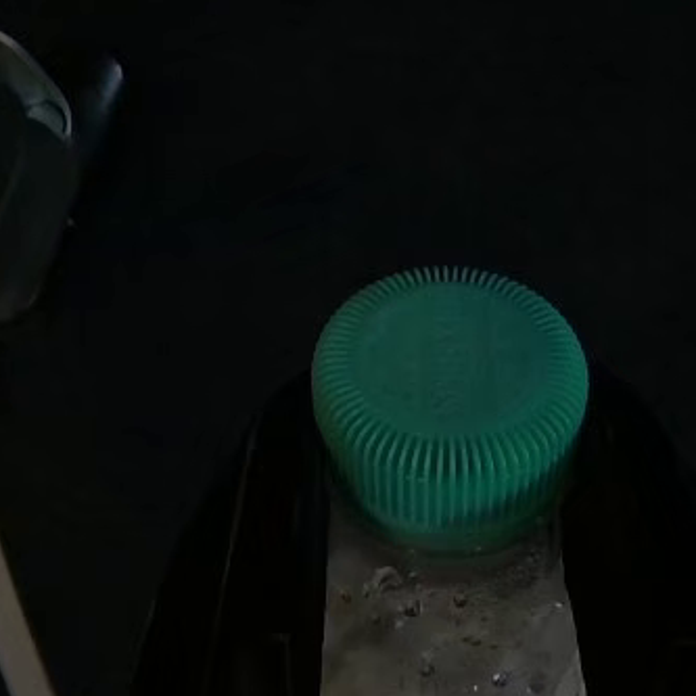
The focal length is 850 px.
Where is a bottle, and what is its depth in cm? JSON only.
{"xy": [454, 435], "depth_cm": 7.7}
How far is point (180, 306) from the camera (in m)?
0.623
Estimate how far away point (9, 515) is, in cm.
64.1
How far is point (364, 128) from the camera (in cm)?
61.8
